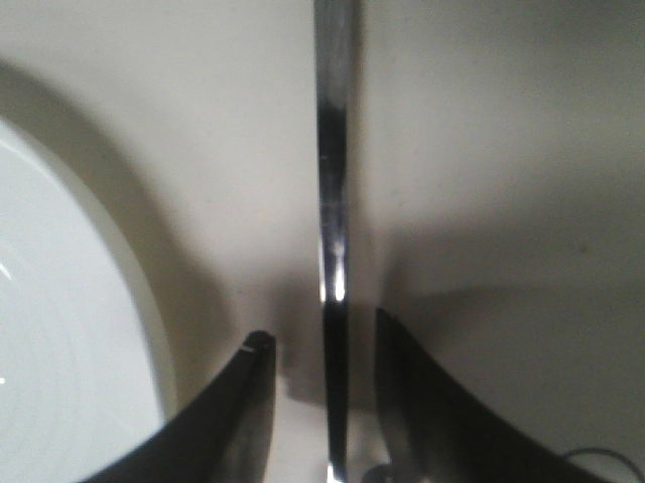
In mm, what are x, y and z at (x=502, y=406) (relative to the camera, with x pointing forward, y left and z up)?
(121, -44, -43)

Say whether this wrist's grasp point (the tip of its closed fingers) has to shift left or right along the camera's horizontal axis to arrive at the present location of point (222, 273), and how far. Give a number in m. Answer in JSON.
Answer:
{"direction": "left", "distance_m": 0.029}

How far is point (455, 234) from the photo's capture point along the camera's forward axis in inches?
4.65

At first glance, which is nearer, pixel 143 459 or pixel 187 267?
pixel 143 459

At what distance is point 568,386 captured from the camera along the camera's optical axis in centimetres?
11.6

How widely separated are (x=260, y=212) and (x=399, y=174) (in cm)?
3.7

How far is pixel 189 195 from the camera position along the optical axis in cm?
13.1

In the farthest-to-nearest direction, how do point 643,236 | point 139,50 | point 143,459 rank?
point 139,50, point 643,236, point 143,459

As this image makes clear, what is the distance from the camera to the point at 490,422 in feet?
0.245

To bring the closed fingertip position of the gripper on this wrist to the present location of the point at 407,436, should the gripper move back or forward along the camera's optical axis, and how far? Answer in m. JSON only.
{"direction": "back", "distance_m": 0.028}

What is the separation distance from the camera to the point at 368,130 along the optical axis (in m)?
0.119

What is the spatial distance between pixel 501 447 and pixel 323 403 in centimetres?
7.0

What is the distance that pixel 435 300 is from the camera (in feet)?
0.398

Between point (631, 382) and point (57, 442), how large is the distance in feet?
0.518

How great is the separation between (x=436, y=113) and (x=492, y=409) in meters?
0.073

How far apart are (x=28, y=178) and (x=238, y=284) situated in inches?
2.44

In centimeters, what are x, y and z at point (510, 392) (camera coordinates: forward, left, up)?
(12.0, -4.6, -3.9)

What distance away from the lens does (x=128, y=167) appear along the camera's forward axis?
134 mm

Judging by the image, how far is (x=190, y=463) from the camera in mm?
66

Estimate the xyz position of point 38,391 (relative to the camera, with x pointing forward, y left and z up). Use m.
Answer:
(0.151, 0.085, -0.049)

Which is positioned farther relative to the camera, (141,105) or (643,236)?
(141,105)

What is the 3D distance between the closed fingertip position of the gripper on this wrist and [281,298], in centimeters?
2.3

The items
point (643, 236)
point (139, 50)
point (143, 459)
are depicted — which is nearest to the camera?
point (143, 459)

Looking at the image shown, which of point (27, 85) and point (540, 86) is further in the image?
point (27, 85)

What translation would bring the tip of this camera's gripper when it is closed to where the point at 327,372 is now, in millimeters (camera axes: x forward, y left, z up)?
(11, 1, -5)

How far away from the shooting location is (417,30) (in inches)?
4.47

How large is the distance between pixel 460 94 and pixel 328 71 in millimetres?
31
